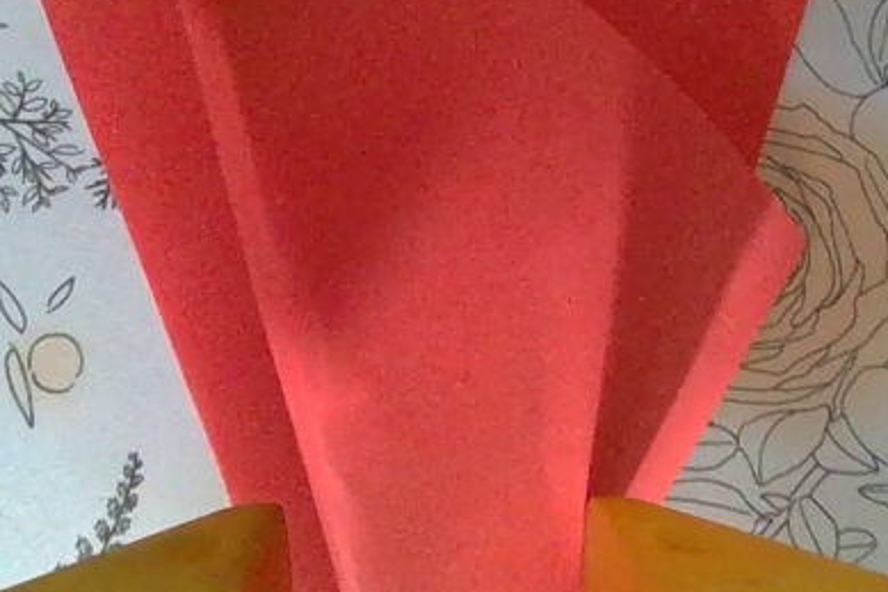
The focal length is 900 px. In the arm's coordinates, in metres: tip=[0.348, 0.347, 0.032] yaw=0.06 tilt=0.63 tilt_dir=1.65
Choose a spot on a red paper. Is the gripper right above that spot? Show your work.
Red paper: pixel (462, 264)
Spot straight below the gripper: (438, 545)
Gap right in the picture: about 0.003 m
Gap up in the picture: about 0.028 m
Picture right, in the arm's axes = (cos(yaw), sin(yaw)) = (cos(0.06), sin(0.06)) = (0.998, 0.060)
Picture up, in the arm's axes = (-sin(yaw), cos(yaw)) = (-0.060, 0.998)
Move = gap right * picture right + gap up * picture up = 0.003 * (0.998, 0.060) + 0.028 * (-0.060, 0.998) = (0.001, 0.028) m
New position = tip + move = (0.348, 0.347) + (0.001, 0.028) = (0.349, 0.375) m
Length of the move = sqrt(0.001^2 + 0.028^2) = 0.028 m
Lined up (within 0.02 m)? 0.028 >= 0.02, so no
